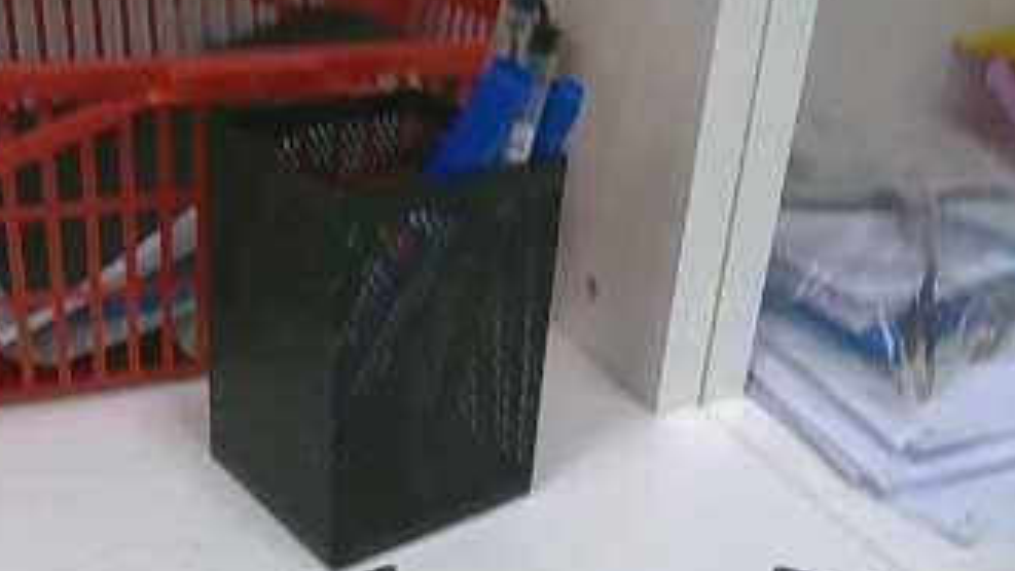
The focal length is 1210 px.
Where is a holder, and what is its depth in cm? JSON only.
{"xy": [384, 319], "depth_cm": 30.4}
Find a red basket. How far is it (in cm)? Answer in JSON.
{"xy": [57, 149], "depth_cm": 33.1}
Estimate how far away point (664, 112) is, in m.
0.392
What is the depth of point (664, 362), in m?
0.413
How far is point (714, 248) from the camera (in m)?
0.401
